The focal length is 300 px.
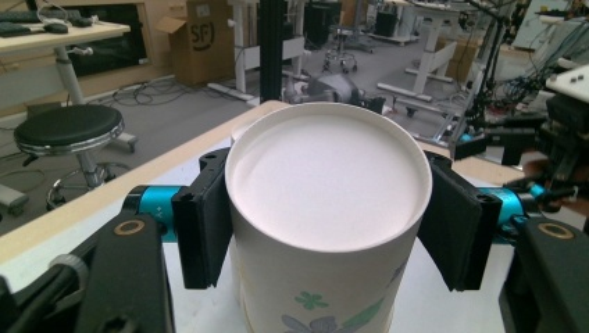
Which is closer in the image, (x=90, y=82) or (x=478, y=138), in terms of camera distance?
(x=478, y=138)

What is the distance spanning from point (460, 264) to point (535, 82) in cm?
316.2

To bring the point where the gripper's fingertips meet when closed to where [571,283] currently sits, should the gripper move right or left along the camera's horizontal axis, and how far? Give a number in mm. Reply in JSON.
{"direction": "right", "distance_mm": 36}

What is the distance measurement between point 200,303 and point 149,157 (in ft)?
4.975

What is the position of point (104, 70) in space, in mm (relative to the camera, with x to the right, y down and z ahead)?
(-1470, -745, 2317)

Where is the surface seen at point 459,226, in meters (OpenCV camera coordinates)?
(0.042, 0.016, 0.077)

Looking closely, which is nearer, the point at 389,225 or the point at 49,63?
the point at 389,225

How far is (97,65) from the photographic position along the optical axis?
7.462 ft

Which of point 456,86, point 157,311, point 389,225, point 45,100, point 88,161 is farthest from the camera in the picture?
point 456,86

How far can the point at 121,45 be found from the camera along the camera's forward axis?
2348 millimetres

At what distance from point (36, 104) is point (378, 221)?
2.410m

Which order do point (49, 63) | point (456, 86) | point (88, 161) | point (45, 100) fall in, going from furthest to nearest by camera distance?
point (456, 86) > point (45, 100) > point (49, 63) > point (88, 161)

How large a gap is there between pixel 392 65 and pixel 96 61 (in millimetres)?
2950

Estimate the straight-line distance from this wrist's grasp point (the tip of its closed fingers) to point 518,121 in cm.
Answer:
33.7

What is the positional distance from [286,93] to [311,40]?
214.8 cm

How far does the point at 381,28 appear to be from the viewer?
469.2 cm

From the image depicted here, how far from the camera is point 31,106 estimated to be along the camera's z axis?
1.821 m

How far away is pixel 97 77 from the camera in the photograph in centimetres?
227.3

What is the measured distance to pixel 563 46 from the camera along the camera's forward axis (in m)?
2.300

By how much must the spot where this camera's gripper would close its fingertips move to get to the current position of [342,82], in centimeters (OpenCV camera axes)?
(31.7, -58.1, 195.2)

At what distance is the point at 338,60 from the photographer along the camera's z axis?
10.953ft

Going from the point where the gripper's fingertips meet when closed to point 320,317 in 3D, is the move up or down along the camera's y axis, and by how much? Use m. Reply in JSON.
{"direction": "down", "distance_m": 0.035}

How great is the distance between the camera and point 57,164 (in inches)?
60.35

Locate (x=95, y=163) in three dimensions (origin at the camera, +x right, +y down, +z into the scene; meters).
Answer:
(-0.782, -0.012, 1.173)

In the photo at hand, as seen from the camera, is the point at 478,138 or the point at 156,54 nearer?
the point at 478,138

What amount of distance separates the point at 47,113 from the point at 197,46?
1505 millimetres

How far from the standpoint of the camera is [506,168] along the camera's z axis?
0.572 meters
